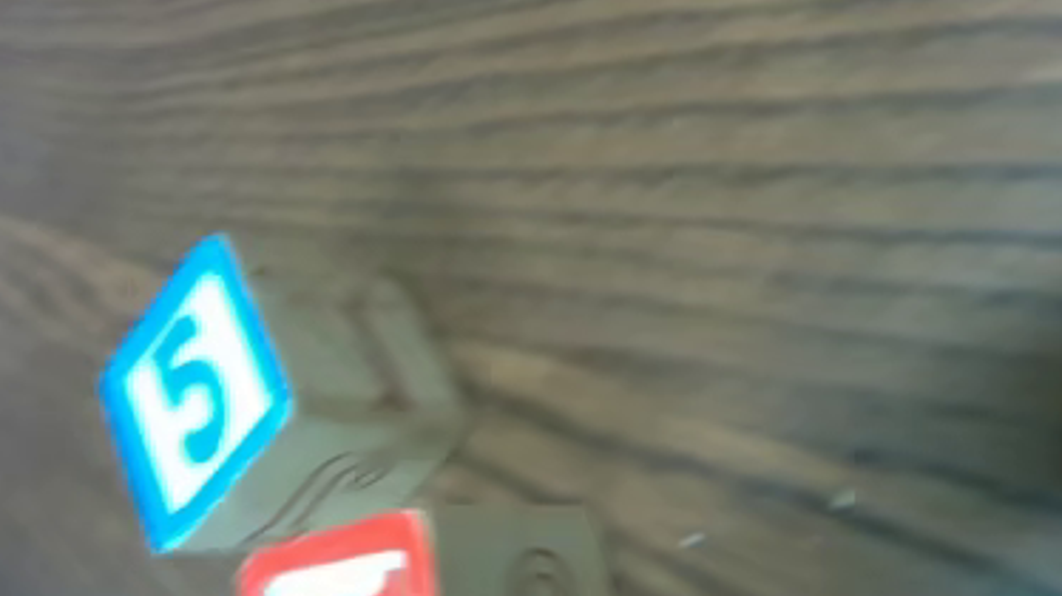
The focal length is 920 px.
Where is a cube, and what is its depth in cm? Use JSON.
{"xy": [285, 410], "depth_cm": 10.4}
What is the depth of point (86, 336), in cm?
18.6
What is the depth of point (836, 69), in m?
0.106
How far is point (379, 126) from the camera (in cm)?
14.6
